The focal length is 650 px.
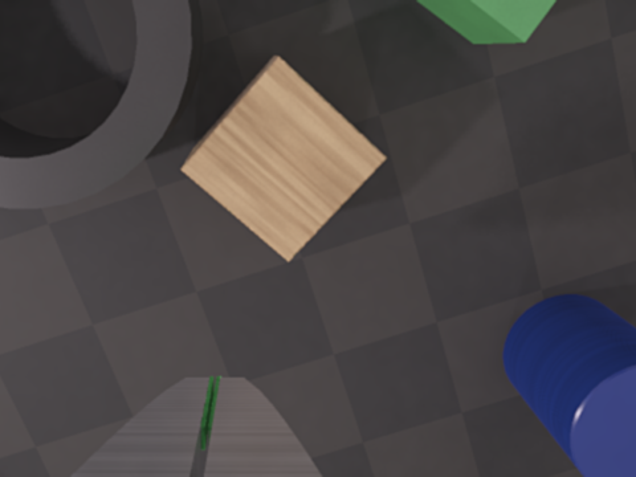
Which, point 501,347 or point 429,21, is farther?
point 501,347

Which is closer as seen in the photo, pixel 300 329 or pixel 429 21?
pixel 429 21

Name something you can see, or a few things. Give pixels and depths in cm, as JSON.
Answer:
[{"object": "cube", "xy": [282, 159], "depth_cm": 20.5}, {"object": "cylinder", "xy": [606, 390], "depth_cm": 22.0}]

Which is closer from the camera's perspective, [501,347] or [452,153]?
[452,153]

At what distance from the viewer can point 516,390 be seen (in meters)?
0.290

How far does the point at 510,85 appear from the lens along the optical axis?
25.2cm

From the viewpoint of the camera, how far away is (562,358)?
24.2cm

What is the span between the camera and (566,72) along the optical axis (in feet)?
0.830

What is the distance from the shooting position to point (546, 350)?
252 mm

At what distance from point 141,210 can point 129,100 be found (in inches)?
2.62

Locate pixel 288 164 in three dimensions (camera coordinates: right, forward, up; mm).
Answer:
(-9, 206, 23)

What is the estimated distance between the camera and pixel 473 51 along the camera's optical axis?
9.74 inches

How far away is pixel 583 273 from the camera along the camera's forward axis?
0.277 m

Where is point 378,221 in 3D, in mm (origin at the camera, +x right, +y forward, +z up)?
(24, 262, 7)

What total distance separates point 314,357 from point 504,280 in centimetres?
8.5

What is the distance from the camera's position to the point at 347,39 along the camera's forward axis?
0.242 meters

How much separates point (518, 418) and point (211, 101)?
190 mm

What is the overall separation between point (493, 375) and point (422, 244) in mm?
69
